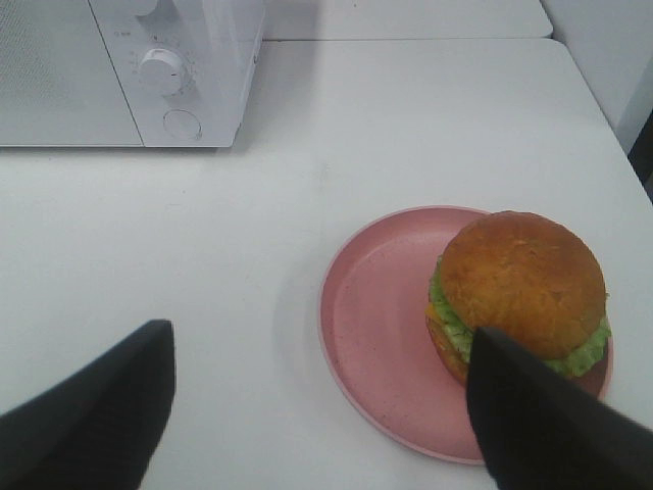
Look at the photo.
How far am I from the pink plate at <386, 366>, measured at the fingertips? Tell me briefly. 263 millimeters, roughly.
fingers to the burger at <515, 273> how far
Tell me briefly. It measures 221 millimeters.
